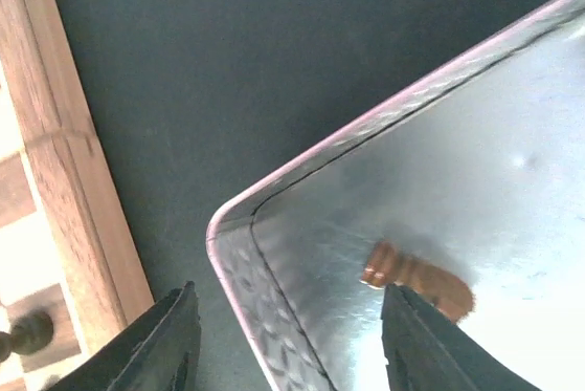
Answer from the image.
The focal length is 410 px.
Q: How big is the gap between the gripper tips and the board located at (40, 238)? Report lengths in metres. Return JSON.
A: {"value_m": 0.125}
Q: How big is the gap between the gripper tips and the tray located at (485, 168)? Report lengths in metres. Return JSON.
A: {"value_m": 0.098}
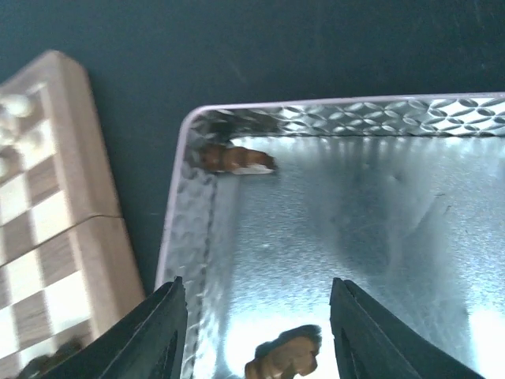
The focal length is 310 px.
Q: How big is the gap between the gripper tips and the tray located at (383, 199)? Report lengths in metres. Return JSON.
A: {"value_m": 0.100}
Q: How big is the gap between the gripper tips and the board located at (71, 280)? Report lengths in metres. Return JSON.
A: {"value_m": 0.150}
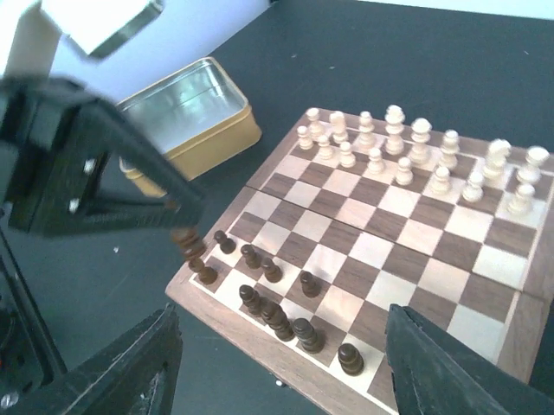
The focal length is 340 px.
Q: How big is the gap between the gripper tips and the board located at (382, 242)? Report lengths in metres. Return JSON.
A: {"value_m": 0.222}
